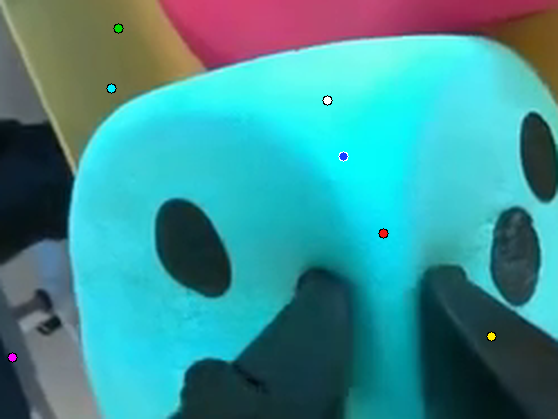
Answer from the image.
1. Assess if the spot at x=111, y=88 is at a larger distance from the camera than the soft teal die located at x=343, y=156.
yes
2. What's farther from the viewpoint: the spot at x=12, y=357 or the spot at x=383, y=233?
the spot at x=12, y=357
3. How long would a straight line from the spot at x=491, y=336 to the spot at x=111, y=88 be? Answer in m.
0.17 metres
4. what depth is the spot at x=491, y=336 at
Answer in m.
0.08 metres
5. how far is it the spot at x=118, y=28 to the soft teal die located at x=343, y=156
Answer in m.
0.14 metres
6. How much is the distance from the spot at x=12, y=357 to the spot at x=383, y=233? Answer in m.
1.16 metres
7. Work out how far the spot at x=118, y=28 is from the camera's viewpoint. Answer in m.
0.22 metres
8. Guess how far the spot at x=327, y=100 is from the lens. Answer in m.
0.11 metres
